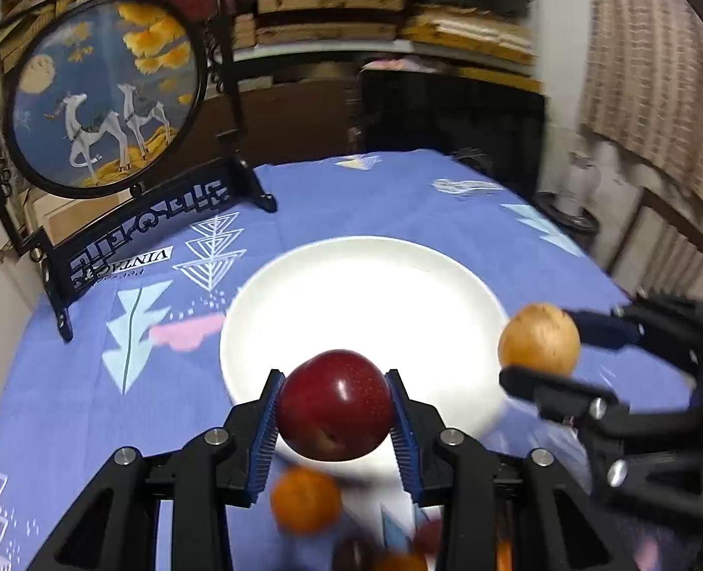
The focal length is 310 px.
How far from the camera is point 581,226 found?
3.506ft

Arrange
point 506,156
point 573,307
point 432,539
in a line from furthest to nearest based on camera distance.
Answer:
1. point 506,156
2. point 573,307
3. point 432,539

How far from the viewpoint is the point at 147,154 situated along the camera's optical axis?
341mm

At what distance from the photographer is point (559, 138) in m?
1.176

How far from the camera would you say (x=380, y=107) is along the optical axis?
1.025 m

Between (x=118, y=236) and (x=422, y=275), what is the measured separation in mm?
424

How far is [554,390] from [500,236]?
14.11 inches

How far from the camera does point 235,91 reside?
0.395 metres

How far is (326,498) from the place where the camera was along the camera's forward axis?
155 mm

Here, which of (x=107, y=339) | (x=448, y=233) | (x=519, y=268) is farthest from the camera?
(x=448, y=233)

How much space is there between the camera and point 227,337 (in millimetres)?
244

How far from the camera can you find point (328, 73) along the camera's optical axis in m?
1.015

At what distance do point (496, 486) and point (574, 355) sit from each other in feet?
0.266

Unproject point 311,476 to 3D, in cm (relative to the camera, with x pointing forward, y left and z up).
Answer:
(16.5, 2.4, -11.8)

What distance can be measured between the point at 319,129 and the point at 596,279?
3.499 feet

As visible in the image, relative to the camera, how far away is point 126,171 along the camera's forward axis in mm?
327

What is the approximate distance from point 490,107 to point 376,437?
1.421 m

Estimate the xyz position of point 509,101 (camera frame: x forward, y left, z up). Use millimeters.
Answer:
(1078, -718, 827)

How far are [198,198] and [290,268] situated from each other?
250 millimetres

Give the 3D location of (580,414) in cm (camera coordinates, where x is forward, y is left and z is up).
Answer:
(8.5, -8.6, -4.6)

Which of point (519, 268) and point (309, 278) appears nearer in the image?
point (309, 278)

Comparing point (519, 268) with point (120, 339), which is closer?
point (120, 339)
